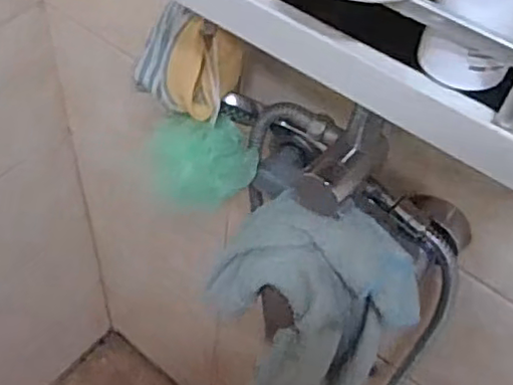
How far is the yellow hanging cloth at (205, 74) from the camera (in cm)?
50.8
